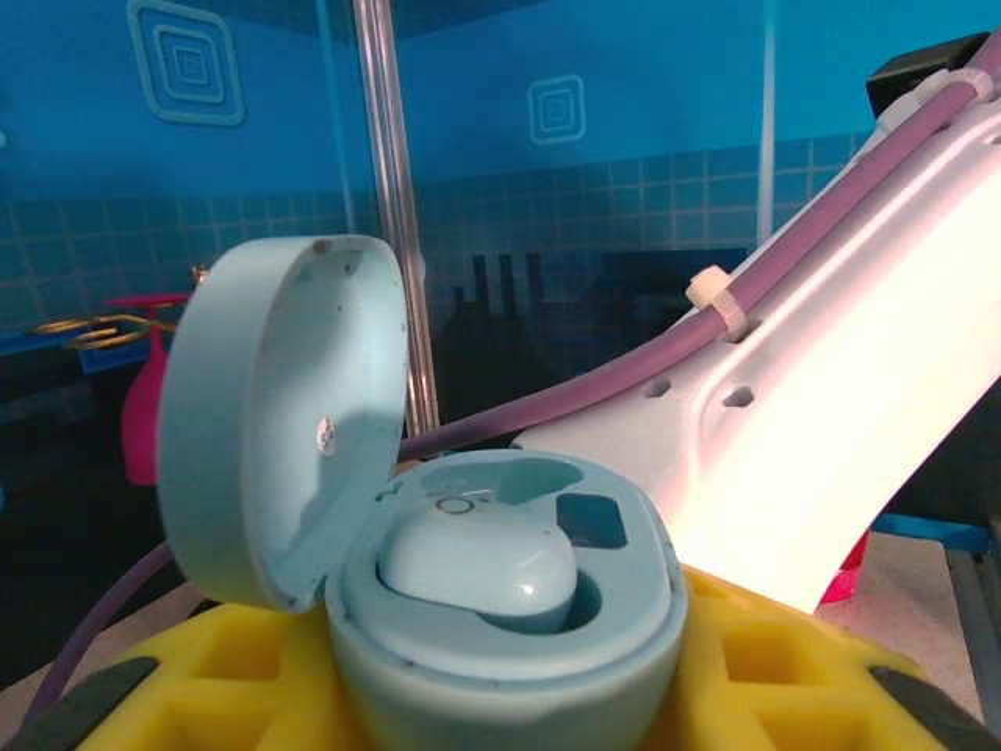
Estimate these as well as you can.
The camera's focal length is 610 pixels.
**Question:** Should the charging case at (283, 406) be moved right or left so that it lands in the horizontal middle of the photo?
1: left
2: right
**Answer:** 2

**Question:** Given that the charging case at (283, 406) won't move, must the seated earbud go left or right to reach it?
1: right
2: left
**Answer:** 2

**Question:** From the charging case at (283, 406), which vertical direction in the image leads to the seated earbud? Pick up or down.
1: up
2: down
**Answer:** 2

